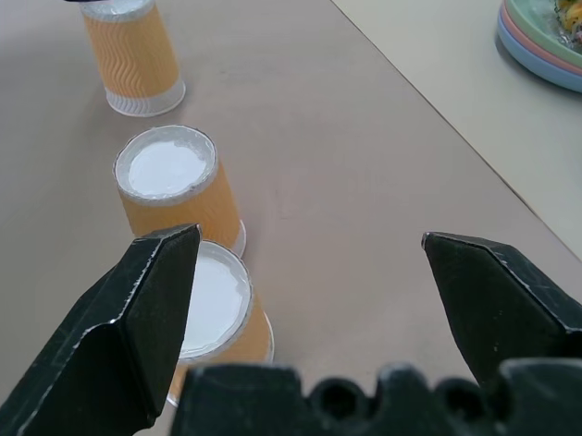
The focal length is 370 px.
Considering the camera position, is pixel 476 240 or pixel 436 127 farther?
pixel 436 127

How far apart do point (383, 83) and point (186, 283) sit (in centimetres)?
35.0

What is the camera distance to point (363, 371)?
215 mm

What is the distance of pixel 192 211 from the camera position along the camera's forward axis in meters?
0.184

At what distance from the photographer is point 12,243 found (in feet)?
0.808

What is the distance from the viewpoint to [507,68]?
1.325 feet

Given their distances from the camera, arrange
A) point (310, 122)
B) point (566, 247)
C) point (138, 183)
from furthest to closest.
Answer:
point (310, 122) > point (566, 247) > point (138, 183)

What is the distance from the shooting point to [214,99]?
1.130ft

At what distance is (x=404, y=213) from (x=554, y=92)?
0.249m

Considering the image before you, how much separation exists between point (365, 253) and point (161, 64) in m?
0.220

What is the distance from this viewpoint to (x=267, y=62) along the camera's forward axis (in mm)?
385

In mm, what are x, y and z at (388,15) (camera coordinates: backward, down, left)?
(-460, -256, -123)

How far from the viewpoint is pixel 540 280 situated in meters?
0.068

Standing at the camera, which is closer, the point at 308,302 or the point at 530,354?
the point at 530,354

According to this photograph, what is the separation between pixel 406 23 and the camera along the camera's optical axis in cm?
45.2

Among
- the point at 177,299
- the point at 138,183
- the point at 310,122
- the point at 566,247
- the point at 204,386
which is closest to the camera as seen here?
the point at 204,386

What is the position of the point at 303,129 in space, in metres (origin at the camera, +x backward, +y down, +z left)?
(-0.330, -0.079, -0.011)

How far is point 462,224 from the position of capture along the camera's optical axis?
281mm

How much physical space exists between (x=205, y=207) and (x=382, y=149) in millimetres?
191

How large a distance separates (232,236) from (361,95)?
21.9cm

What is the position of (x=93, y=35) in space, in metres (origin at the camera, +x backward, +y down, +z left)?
(-0.263, -0.133, 0.143)
